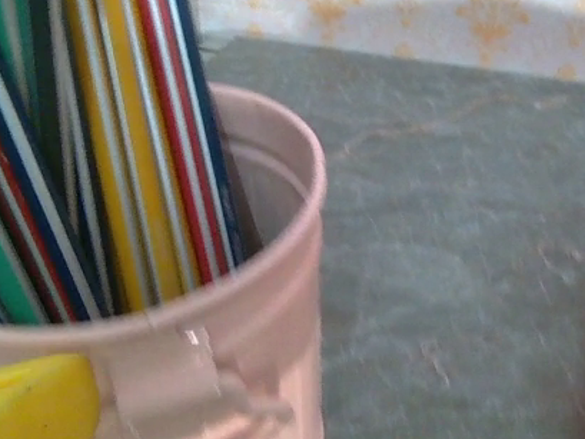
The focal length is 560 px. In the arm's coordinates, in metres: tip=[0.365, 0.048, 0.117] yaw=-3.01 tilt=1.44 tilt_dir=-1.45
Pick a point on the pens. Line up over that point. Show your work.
Pens: pixel (122, 87)
Where the gripper would land: below the picture
Error right in the picture ≈ -0.064 m
Error up in the picture ≈ 0.074 m
Picture right, in the arm's axes = (cos(yaw), sin(yaw)) = (cos(-3.01), sin(-3.01)) = (-0.991, -0.131)
Picture up, in the arm's axes = (-sin(yaw), cos(yaw)) = (0.131, -0.991)
Move = error right * picture right + error up * picture up = -0.064 * (-0.991, -0.131) + 0.074 * (0.131, -0.991) = (0.073, -0.065) m
New position = tip + move = (0.365, 0.048) + (0.073, -0.065) = (0.438, -0.017) m
Length of the move = sqrt(0.073^2 + (-0.065)^2) = 0.098 m
Lined up already (within 0.02 m)? 0.098 >= 0.02, so no
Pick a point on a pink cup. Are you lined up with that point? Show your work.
Pink cup: pixel (251, 302)
Where the gripper would land: below the picture
Error right in the picture ≈ -0.023 m
Error up in the picture ≈ 0.018 m
Picture right, in the arm's axes = (cos(yaw), sin(yaw)) = (cos(-3.01), sin(-3.01)) = (-0.991, -0.131)
Picture up, in the arm's axes = (-sin(yaw), cos(yaw)) = (0.131, -0.991)
Move = error right * picture right + error up * picture up = -0.023 * (-0.991, -0.131) + 0.018 * (0.131, -0.991) = (0.025, -0.015) m
New position = tip + move = (0.365, 0.048) + (0.025, -0.015) = (0.390, 0.033) m
Length of the move = sqrt(0.025^2 + (-0.015)^2) = 0.029 m
Lined up (within 0.02 m)? 0.029 >= 0.02, so no
